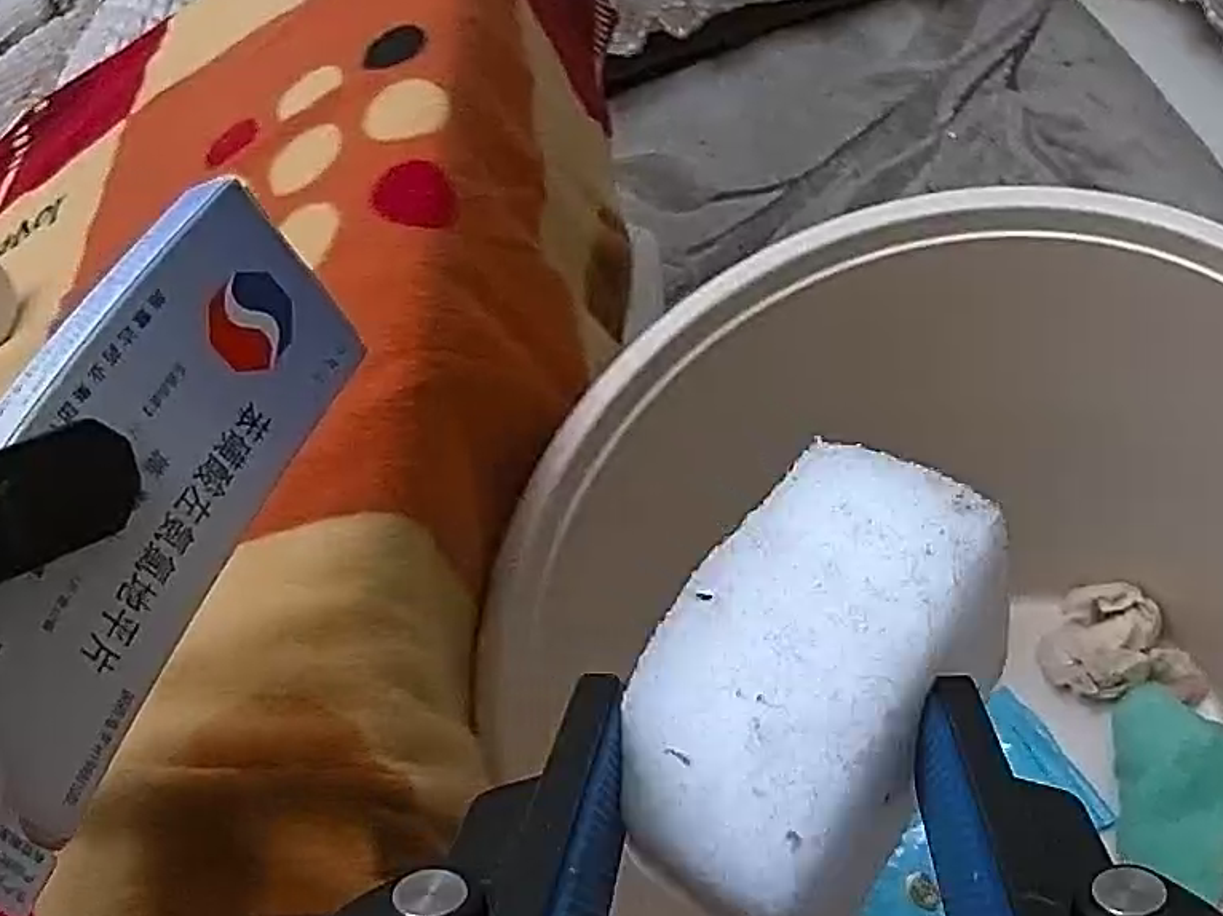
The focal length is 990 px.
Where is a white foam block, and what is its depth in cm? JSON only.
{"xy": [778, 690], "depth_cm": 10.9}
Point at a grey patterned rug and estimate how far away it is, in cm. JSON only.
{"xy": [982, 77], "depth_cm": 97.3}
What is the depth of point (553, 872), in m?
0.079
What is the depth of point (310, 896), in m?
0.155
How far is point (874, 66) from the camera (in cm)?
102.9
